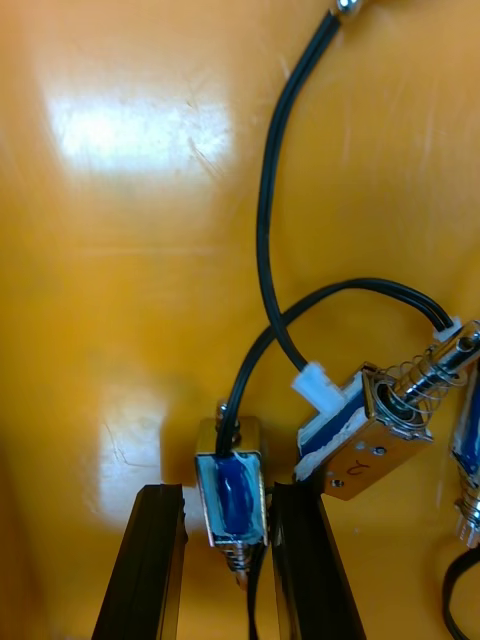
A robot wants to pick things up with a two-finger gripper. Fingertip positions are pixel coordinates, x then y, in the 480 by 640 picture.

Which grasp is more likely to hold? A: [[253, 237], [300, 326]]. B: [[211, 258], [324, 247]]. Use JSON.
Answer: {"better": "B", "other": "finger_hits_object"}

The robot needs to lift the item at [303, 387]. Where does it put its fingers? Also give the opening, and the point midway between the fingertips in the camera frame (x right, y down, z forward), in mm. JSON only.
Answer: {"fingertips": [[181, 298], [378, 265]], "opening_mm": 41, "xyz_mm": [10, -6, 81]}

